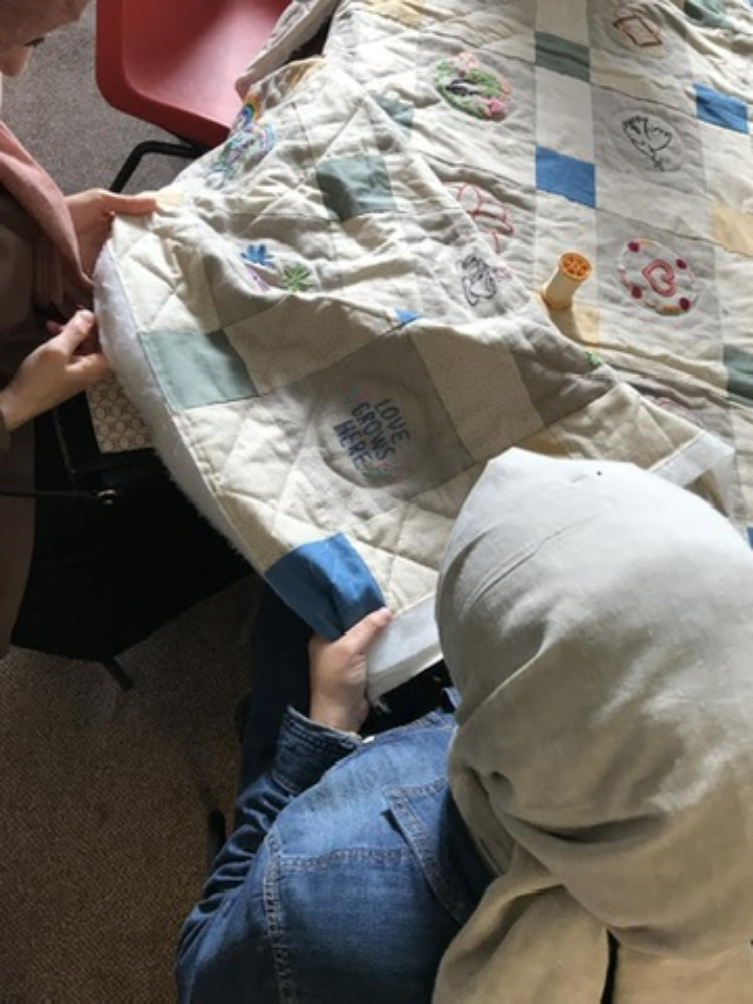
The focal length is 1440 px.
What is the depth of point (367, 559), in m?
1.188
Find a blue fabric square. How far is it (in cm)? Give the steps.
Pixel: (327, 584)
Edge pixels: (277, 561), (377, 609)
Apparent span = sqrt((377 - 277)^2 + (609 - 561)^2) = 111 px
Actual span ≈ 9.1 cm
Distance from the camera = focal length * actual span / apparent span = 1440 * 9.1 / 111 = 118.1 cm
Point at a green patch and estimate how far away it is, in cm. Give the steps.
Pixel: (197, 369)
Edge pixels: (139, 337), (256, 394)
Apparent span = sqrt((256 - 139)^2 + (394 - 337)^2) = 130 px
Actual span ≈ 10.9 cm
Distance from the camera = focal length * actual span / apparent span = 1440 * 10.9 / 130 = 120.7 cm
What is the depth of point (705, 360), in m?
1.378
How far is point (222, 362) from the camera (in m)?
1.227
